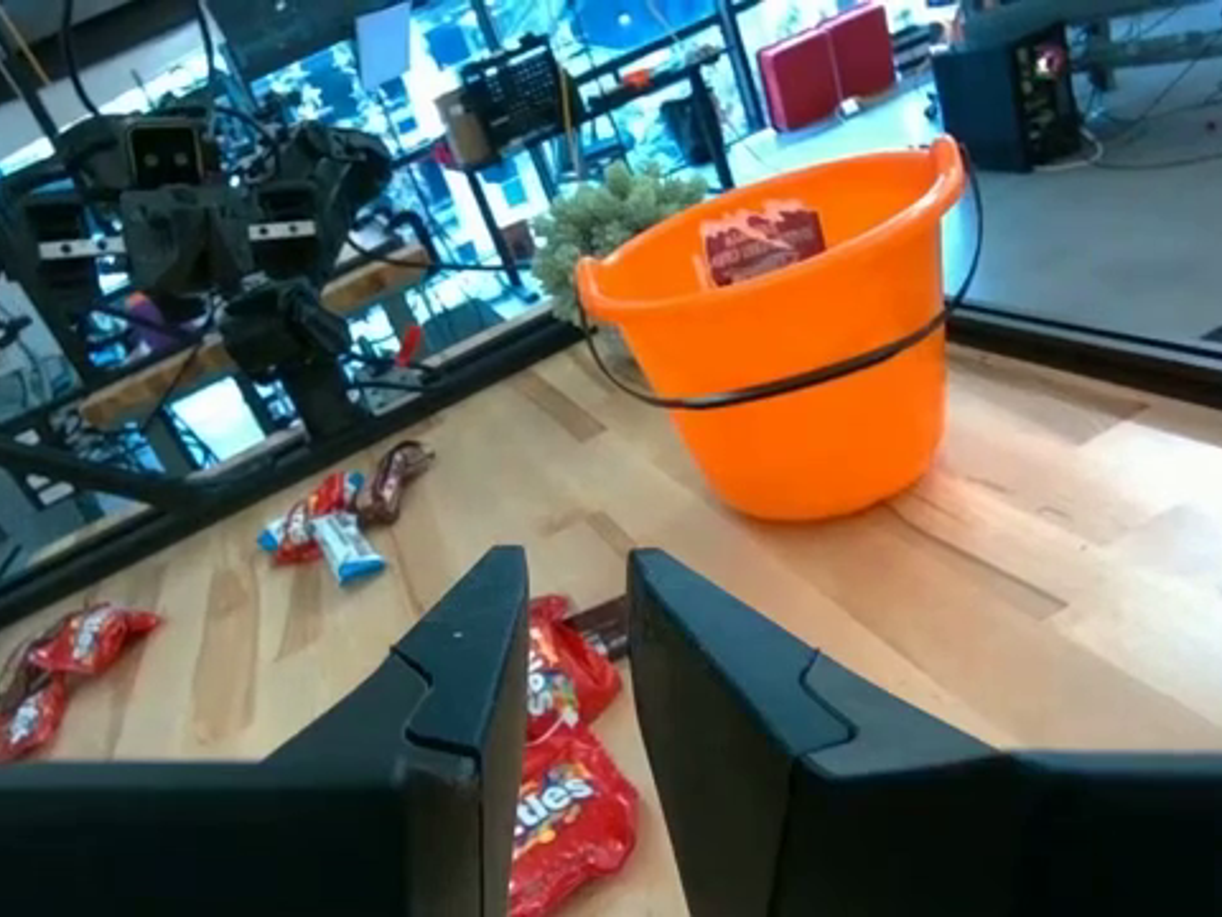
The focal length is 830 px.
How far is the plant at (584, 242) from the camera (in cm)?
60.6
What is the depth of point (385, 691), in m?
0.068
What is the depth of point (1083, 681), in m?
0.265
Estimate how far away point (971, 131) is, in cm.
350.3
